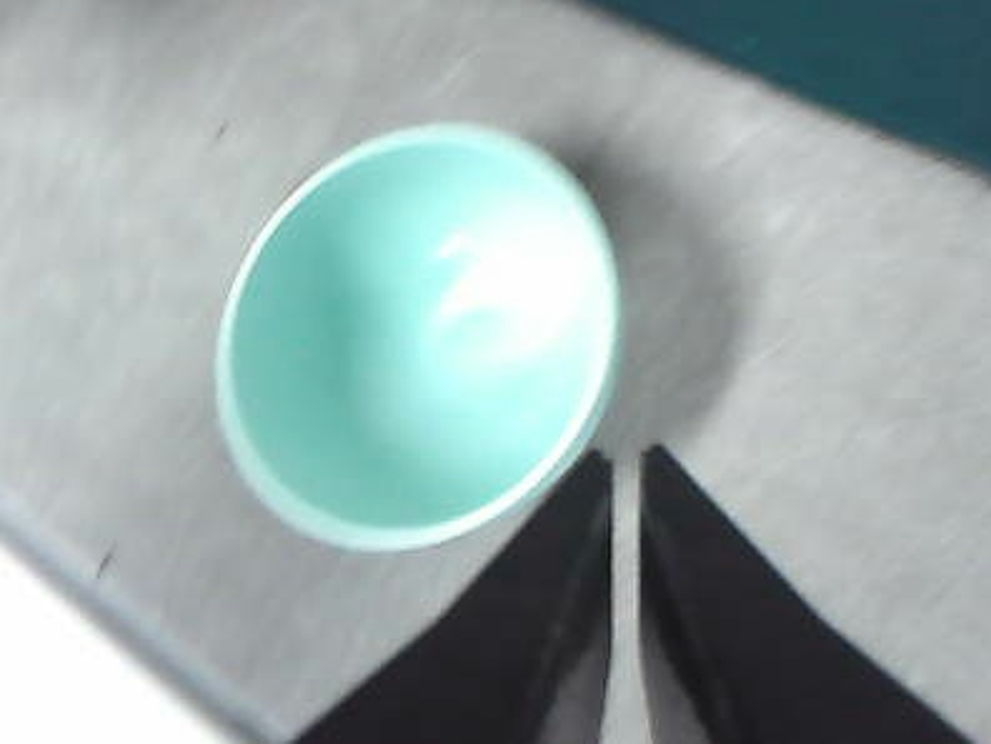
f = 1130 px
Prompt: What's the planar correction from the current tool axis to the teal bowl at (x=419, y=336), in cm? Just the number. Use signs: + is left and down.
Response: (6.7, 10.2)

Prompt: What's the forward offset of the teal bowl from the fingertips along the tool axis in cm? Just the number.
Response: 23.1

